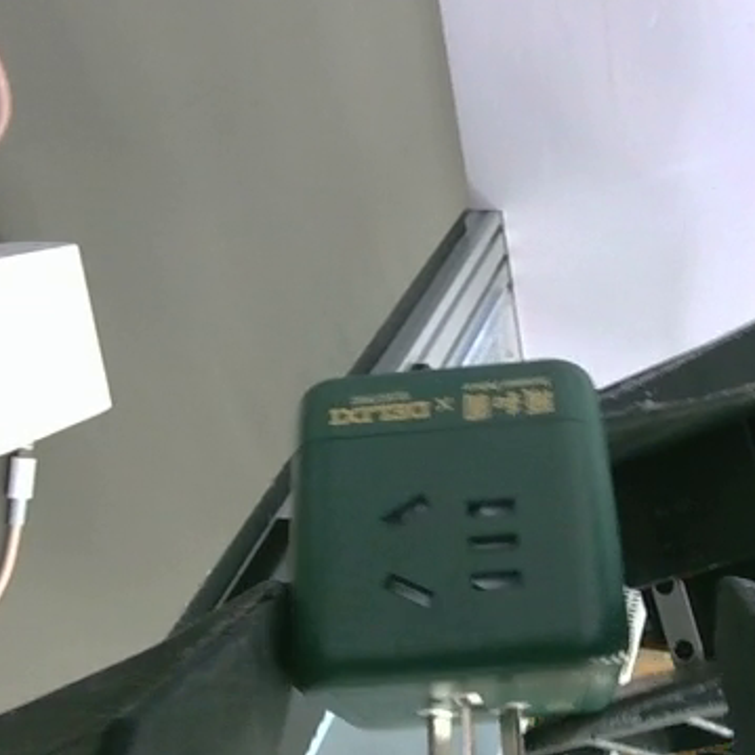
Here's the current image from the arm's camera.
width of the charger block at x=457, y=558 in scene = 5 centimeters
depth of the charger block at x=457, y=558 = 13 centimeters
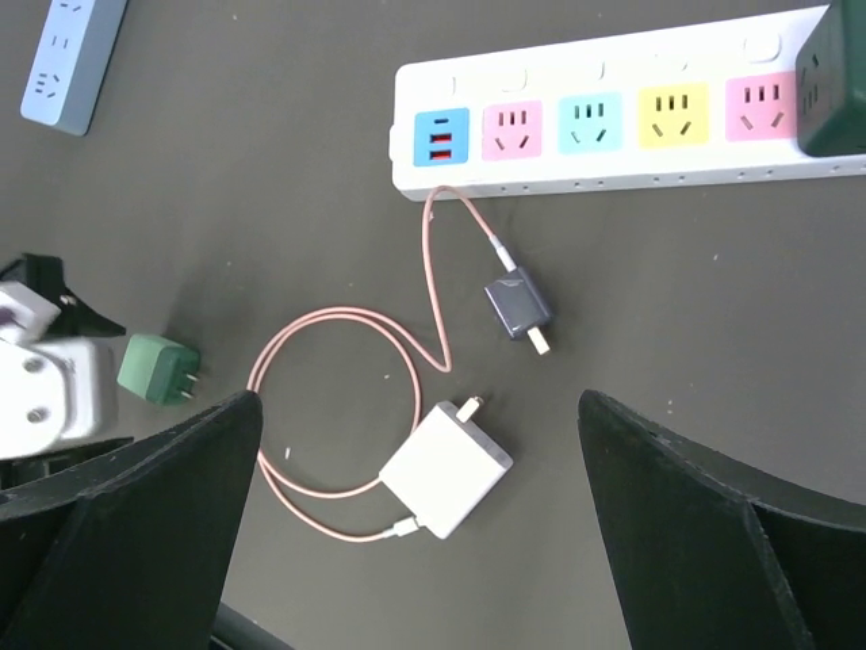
width of the green plug at x=157, y=369 in scene = 5 centimeters
depth of the power strip at x=678, y=107 = 27 centimeters
